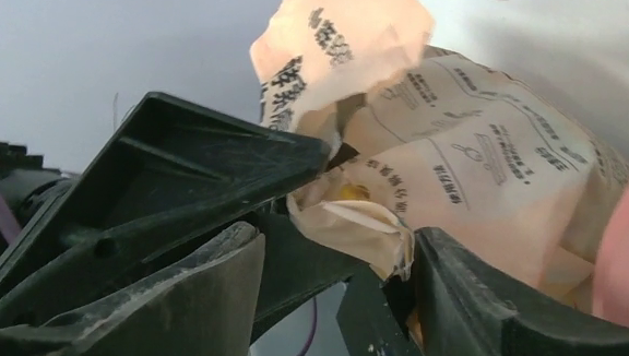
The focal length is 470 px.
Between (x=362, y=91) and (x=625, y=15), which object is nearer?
(x=362, y=91)

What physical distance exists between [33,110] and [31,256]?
0.673 metres

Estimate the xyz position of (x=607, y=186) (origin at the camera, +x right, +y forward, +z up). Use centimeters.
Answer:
(12.2, 18.8, -0.3)

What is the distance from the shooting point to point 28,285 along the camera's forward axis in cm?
15.4

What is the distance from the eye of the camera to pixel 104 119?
0.772m

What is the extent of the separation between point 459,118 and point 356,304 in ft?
1.195

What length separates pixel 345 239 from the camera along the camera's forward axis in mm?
154

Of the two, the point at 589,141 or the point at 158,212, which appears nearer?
the point at 158,212

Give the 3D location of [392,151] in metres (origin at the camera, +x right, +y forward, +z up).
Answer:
(0.031, 0.185, 0.011)

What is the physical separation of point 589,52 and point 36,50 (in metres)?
0.706

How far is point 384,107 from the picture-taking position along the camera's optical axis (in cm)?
21.2

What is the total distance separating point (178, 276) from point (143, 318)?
0.87 inches

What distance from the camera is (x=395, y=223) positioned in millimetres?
150

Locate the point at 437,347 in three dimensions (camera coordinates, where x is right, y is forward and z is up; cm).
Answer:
(3.2, 12.0, -4.4)

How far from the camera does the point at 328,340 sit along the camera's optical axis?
0.610 metres

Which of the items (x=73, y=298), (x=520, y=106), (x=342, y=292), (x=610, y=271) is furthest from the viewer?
(x=342, y=292)

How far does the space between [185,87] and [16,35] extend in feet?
0.765

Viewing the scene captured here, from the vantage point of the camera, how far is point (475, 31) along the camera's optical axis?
1.181 ft

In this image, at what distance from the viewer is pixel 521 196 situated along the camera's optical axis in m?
0.178

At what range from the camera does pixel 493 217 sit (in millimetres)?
175

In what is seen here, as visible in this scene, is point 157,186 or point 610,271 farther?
point 157,186

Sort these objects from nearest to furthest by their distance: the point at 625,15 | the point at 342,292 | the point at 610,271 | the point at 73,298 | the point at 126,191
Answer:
the point at 610,271 < the point at 73,298 < the point at 126,191 < the point at 625,15 < the point at 342,292

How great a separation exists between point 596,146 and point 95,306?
0.199m
